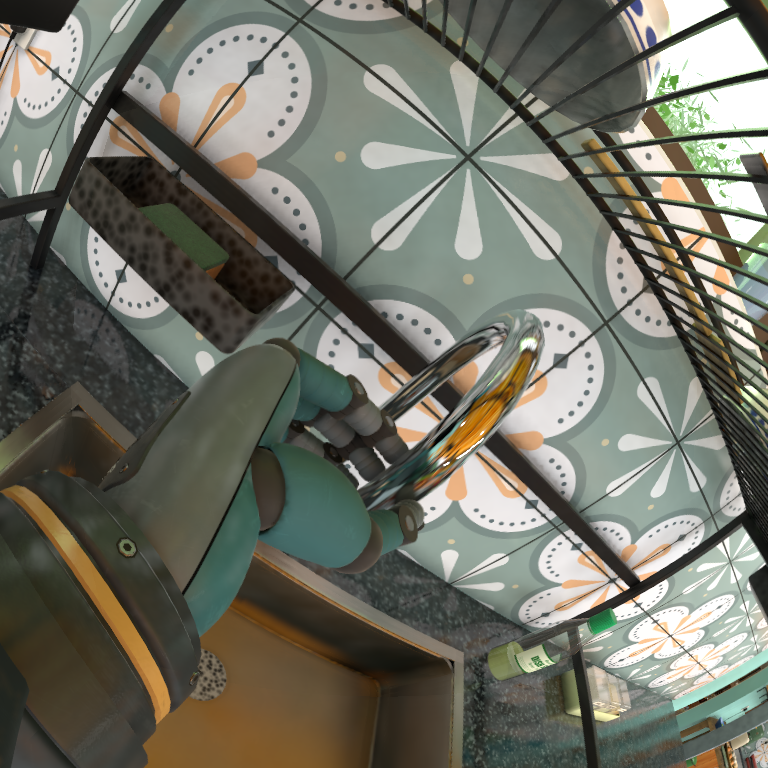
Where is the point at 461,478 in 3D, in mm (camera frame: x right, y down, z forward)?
(111, 135, 552)

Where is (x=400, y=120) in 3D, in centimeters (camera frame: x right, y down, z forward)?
(1.7, -27.4, 35.1)

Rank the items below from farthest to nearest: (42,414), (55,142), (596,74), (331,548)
1. (55,142)
2. (42,414)
3. (596,74)
4. (331,548)

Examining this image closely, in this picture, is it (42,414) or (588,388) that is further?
(588,388)

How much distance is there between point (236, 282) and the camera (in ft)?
1.318

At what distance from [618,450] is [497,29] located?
532 millimetres

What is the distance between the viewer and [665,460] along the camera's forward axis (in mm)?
503

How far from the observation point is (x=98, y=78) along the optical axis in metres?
0.327

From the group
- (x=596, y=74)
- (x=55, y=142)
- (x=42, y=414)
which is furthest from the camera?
(x=55, y=142)

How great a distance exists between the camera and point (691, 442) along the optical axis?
483 millimetres

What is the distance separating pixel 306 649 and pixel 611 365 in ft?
2.080

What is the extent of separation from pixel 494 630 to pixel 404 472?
691 mm

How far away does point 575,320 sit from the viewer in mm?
428

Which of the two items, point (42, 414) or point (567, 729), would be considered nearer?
point (42, 414)

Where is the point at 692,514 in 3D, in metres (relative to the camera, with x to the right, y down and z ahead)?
(0.566, 0.240, 0.549)

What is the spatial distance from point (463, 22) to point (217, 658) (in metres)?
0.766

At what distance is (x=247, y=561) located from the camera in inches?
3.15

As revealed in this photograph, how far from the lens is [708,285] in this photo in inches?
14.91

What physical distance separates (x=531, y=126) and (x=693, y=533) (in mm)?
756

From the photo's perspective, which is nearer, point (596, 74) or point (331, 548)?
point (331, 548)

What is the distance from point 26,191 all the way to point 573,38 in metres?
0.754

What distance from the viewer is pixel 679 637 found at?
776mm

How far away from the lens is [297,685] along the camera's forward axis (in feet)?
1.616
